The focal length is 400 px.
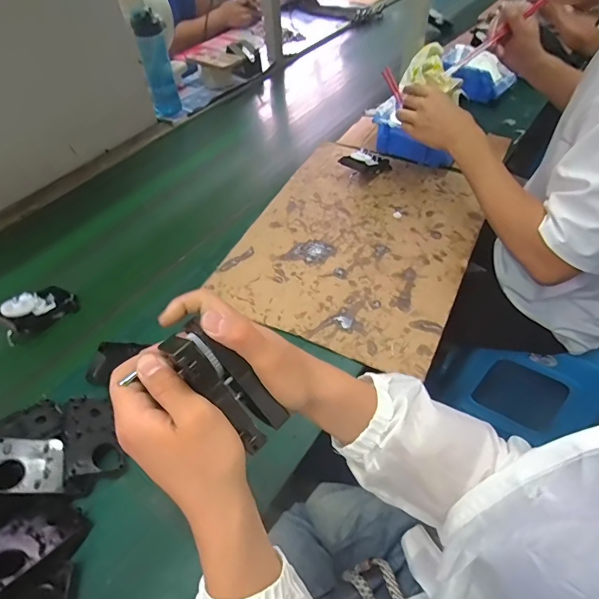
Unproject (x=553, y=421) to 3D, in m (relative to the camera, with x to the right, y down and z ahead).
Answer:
(0.639, 0.308, 1.019)

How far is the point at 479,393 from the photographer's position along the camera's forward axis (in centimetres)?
111.5

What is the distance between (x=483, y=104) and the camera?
1.088 m

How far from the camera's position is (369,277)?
674 millimetres

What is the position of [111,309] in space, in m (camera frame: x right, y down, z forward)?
(-0.300, 0.016, 0.645)

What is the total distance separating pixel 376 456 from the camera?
35.2 cm

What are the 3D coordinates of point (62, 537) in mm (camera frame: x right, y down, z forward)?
(-247, 249, 422)

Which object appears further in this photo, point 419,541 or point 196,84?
point 196,84

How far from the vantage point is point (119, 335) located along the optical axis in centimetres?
59.6

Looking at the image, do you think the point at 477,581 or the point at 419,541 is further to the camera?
the point at 419,541

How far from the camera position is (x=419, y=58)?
3.426 ft

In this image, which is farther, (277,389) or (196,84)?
(196,84)

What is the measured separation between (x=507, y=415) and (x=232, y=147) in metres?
1.134

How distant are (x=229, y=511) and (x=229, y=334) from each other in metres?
0.120

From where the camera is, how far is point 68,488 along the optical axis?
1.535ft

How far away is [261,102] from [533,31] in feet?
2.682

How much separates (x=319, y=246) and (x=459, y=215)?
0.899 ft

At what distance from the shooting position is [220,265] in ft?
2.297

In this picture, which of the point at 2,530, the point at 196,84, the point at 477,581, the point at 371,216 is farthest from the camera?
the point at 196,84

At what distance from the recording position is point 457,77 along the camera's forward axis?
106.9cm

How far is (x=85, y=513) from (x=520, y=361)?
94.3cm

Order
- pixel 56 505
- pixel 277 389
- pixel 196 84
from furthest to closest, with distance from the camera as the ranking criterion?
pixel 196 84 → pixel 56 505 → pixel 277 389

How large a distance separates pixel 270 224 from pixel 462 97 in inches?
27.87
